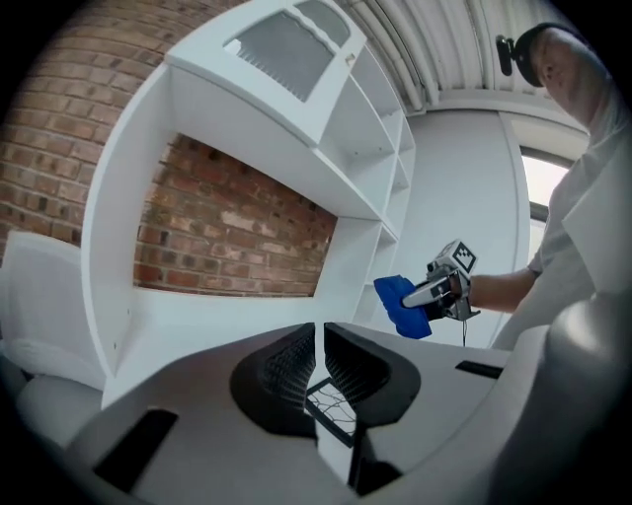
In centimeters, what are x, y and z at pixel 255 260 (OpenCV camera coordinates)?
(-24.3, 3.3, 55.6)

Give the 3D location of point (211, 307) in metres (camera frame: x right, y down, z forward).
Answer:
(-0.333, 0.173, 0.397)

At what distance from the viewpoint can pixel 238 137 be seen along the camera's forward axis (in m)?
0.26

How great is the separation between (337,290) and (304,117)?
1.963ft

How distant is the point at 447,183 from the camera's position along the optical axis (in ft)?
2.76

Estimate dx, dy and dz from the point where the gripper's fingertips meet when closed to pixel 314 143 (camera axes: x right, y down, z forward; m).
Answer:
(-0.014, -0.260, 0.135)

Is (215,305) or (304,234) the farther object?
(304,234)

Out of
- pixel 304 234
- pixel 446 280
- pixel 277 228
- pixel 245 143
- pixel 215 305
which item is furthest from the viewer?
pixel 304 234

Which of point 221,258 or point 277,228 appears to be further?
point 277,228

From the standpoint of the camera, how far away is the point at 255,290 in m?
0.58

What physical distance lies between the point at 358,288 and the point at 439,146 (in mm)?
1384

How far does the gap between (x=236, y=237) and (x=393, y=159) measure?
705mm

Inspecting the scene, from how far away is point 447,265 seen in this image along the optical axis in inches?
9.87

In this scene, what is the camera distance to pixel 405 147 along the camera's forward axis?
76.5cm

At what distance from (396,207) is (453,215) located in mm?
482

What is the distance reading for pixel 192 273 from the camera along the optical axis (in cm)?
40.0

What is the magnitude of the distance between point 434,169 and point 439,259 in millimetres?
1141

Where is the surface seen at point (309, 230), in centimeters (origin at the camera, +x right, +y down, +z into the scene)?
(-3.9, -10.8, 71.5)

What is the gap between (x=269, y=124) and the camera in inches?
8.31

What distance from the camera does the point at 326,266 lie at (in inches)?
27.62

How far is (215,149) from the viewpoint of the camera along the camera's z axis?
14.07 inches

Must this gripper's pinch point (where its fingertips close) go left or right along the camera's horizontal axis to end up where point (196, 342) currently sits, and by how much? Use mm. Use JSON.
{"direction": "left", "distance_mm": 318}

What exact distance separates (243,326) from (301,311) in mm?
289

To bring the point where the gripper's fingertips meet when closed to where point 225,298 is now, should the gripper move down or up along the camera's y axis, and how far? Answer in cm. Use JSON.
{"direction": "down", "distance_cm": 9.6}

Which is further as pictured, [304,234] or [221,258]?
[304,234]

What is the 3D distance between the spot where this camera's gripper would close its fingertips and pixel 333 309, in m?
0.56

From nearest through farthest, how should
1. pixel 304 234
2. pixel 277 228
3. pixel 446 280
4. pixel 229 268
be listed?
pixel 446 280, pixel 229 268, pixel 277 228, pixel 304 234
